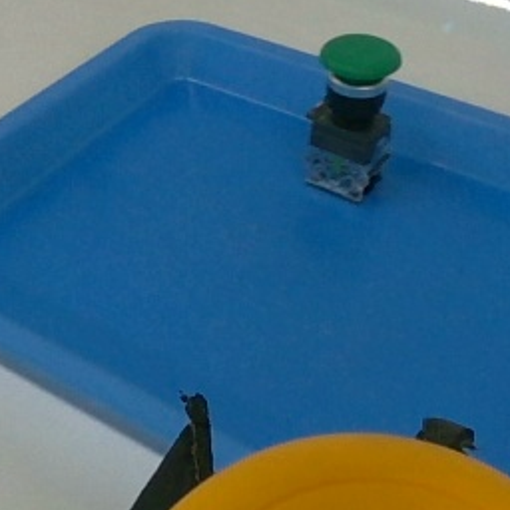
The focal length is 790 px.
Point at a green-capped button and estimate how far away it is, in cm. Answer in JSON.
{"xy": [357, 56], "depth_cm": 36.7}
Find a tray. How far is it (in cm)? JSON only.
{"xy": [128, 240], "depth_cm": 38.6}
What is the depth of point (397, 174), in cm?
42.5
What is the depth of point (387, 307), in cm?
35.6
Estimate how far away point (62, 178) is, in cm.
42.2
